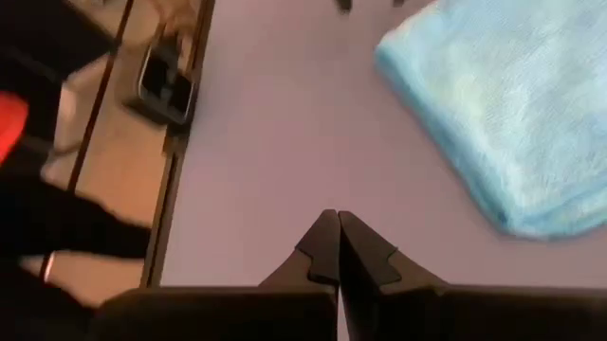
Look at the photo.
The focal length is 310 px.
> Determine the lateral and vertical displacement of the end effector required to align it with the light blue towel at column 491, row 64 in the gripper's frame. (in centimetres) Leave out the unit. Count right and up as positive.
[10.1, 5.2]
> Please estimate how far the light blue towel lies ahead of the gripper tips along its pointing axis. (in centimetres) Leave out the unit.
9.8
